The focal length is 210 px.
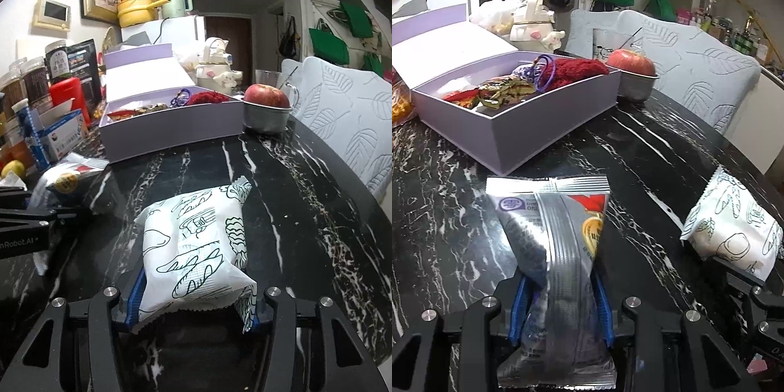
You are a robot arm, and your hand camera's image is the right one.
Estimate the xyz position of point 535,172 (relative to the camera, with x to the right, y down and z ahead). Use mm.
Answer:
(-46, -21, 179)

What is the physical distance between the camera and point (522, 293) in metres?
0.078

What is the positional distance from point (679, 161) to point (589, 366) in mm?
222

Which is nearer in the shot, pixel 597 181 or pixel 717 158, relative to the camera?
pixel 597 181

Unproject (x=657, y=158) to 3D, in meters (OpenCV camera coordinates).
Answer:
(0.079, -0.043, 0.220)

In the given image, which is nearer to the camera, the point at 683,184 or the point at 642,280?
the point at 642,280

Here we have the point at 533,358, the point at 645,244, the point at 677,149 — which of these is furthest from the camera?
the point at 677,149

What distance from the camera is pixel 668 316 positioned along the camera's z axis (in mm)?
71

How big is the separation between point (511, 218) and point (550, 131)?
0.428ft

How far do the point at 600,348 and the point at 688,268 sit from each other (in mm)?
98

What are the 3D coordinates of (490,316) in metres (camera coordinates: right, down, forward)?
(-0.036, 0.046, 0.062)

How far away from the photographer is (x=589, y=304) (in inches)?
2.88

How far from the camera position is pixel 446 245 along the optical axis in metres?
0.121

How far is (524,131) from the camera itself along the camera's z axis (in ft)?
0.540

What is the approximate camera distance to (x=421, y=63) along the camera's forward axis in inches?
8.11

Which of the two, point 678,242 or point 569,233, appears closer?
point 569,233

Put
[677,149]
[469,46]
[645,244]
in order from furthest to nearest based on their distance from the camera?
1. [469,46]
2. [677,149]
3. [645,244]

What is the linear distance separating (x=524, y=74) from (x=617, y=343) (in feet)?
1.018

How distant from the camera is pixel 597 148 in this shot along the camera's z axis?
214 millimetres

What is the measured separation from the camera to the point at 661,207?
0.174 m

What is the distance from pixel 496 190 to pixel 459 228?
0.063 m

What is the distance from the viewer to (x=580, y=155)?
20.2 centimetres

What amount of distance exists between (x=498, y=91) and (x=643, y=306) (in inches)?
10.02
